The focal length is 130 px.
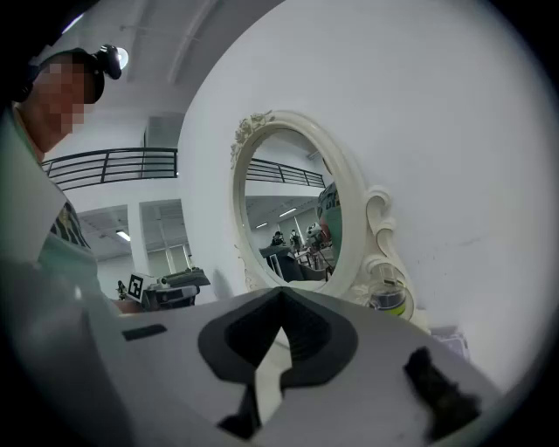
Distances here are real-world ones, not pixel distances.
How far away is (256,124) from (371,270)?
1.795ft

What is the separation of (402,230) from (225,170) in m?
0.72

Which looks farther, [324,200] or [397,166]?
[324,200]

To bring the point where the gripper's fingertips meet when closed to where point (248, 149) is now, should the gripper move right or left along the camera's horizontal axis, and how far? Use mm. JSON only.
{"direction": "left", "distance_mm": 127}

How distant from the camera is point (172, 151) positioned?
90.98 inches

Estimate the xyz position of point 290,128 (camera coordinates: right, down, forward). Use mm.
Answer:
(24, -272, 322)

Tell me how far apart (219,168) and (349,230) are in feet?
2.37

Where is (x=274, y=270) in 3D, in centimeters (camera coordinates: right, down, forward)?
(-2.9, 18.4, 52.0)

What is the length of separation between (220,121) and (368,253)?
3.083 ft

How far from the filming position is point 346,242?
27.5 centimetres

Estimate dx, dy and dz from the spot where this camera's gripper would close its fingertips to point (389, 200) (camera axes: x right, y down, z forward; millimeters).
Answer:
(209, -99, 96)

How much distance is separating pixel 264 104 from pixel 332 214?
44.9cm

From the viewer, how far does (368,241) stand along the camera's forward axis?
238mm

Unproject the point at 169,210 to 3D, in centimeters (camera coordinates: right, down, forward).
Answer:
(-245.1, -31.5, 236.7)

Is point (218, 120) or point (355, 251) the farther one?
point (218, 120)

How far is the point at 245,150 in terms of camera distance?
19.04 inches

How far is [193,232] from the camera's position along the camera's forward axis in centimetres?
152.6

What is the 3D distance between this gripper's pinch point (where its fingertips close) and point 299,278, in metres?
0.34

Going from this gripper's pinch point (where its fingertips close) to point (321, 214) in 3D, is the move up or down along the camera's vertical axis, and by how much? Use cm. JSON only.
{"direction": "up", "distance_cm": 8.2}

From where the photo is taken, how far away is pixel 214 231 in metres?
0.87

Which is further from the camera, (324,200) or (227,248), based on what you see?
(227,248)

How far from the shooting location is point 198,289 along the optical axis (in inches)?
29.88

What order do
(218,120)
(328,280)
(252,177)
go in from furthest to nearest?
(218,120)
(252,177)
(328,280)

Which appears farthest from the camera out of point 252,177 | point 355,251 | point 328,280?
point 252,177

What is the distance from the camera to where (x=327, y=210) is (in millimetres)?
323

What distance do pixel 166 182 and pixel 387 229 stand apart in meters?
3.17

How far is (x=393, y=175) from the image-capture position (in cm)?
19.1
